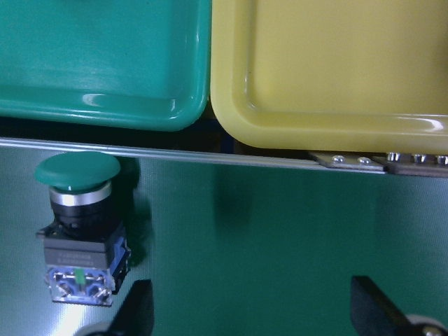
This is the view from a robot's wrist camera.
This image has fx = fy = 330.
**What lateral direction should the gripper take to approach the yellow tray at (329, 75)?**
Right

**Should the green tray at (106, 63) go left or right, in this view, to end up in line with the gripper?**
Right

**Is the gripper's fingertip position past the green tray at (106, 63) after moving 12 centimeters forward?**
Yes

